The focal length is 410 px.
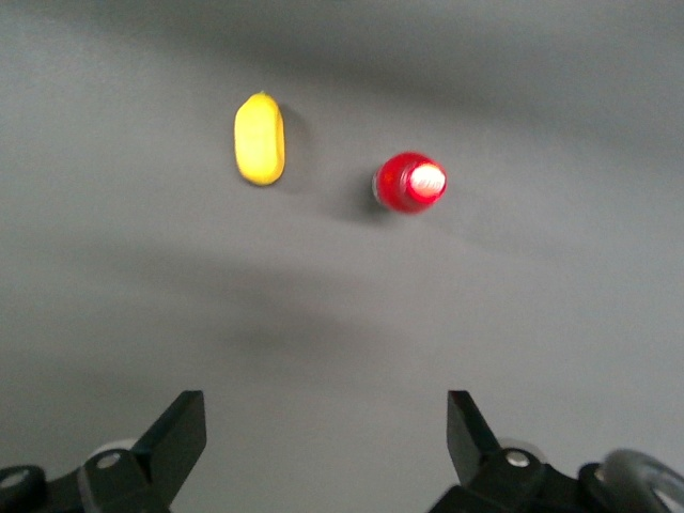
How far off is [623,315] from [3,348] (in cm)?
68.9

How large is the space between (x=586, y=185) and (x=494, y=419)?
0.921ft

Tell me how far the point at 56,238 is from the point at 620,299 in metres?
0.617

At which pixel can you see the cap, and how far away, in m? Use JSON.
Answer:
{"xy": [412, 183], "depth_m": 0.260}

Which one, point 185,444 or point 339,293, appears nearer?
point 185,444

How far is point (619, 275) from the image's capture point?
45.1cm

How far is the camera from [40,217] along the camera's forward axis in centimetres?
42.9

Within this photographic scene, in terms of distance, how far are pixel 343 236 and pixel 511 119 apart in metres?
0.212

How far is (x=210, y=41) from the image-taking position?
40.7cm

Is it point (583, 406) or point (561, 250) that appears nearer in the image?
point (561, 250)

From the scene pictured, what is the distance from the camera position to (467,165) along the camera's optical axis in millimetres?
430

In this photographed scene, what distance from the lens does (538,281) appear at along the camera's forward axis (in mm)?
450

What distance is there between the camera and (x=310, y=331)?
45.4 centimetres

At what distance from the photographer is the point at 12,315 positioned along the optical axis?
1.456 feet

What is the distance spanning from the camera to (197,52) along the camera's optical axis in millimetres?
408

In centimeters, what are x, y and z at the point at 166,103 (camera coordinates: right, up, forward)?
(-18.3, 15.6, 41.5)

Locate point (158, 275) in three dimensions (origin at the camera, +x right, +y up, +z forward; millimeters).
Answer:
(-202, -19, 441)

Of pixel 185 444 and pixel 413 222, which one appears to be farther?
pixel 413 222
